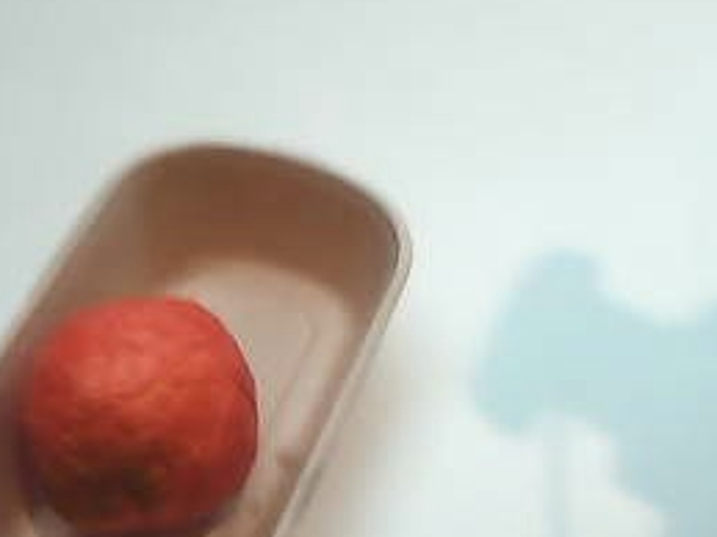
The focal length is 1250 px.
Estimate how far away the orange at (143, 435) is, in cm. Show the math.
True span ≈ 7.4 cm
Endpoints: (116, 300), (163, 533)
Span in the image = √((163 − 116)² + (533 − 300)²) = 238 px
Depth = focal length × true span / span in the image = 1250 × 7.4 / 238 = 38.9 cm
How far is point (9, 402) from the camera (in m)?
0.40
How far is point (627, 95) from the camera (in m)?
0.59
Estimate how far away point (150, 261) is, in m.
0.47
